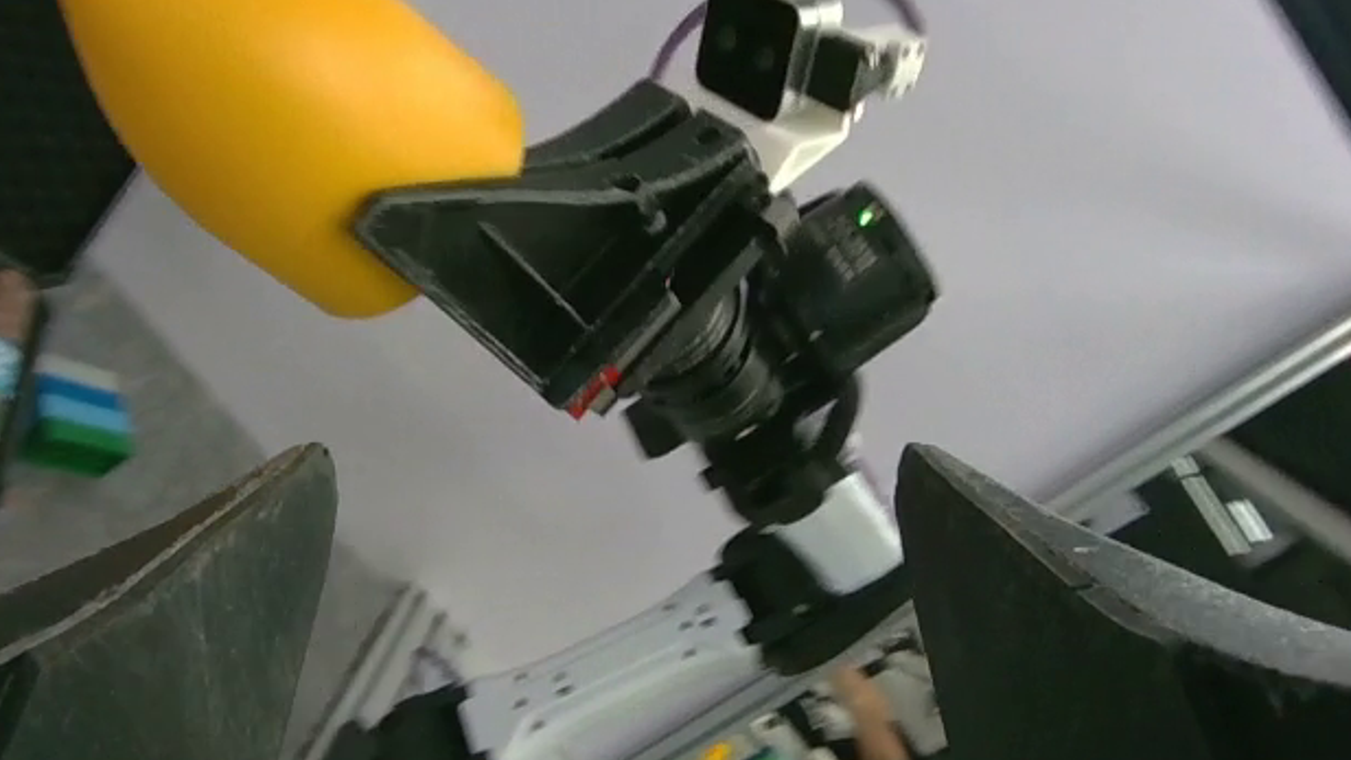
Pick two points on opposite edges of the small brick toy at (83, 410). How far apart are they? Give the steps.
Actual size ≈ 7.9 cm
Endpoints: (75, 471), (90, 367)
Apparent size = sqrt((90 - 75)^2 + (471 - 367)^2) = 105 px
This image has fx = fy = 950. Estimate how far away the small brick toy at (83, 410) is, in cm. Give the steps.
Distance = focal length * actual size / apparent size = 950 * 7.9 / 105 = 71.5 cm
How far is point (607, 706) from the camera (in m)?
0.593
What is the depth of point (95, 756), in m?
0.079
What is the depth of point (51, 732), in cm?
7.3
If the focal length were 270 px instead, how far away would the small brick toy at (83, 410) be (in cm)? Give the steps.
Distance = focal length * actual size / apparent size = 270 * 7.9 / 105 = 20.3 cm
